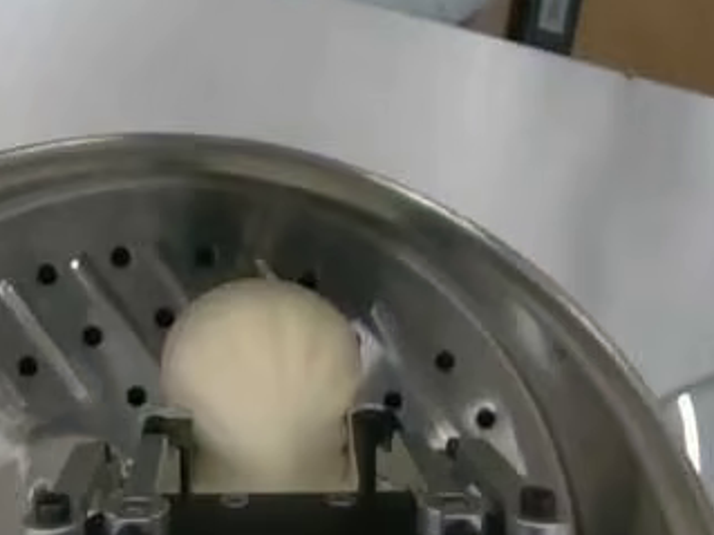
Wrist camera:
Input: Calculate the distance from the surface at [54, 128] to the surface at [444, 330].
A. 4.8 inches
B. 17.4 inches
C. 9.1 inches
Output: C.
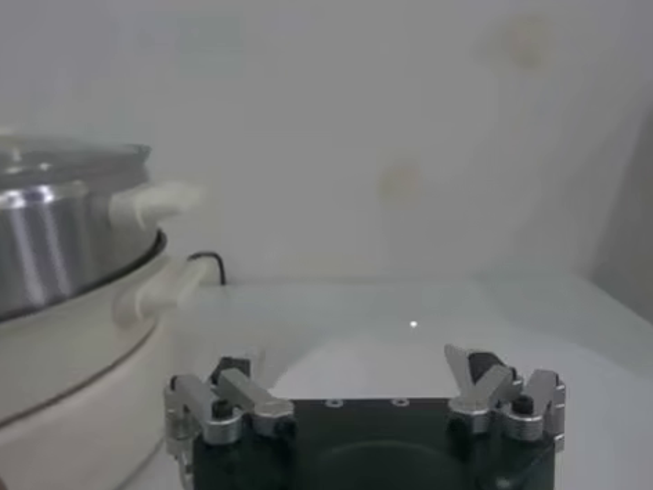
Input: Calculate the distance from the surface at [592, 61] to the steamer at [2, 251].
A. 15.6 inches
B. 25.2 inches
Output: B.
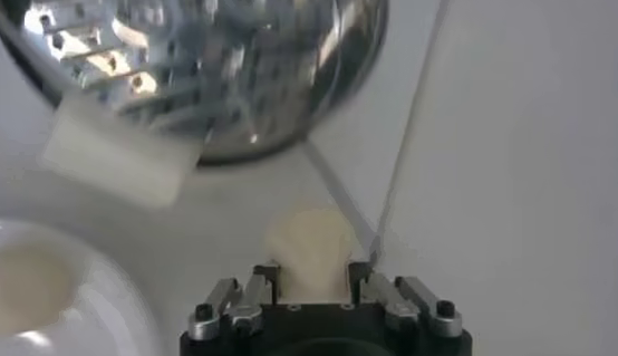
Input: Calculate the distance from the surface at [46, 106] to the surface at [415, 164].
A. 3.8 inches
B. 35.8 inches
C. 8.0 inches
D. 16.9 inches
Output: D.
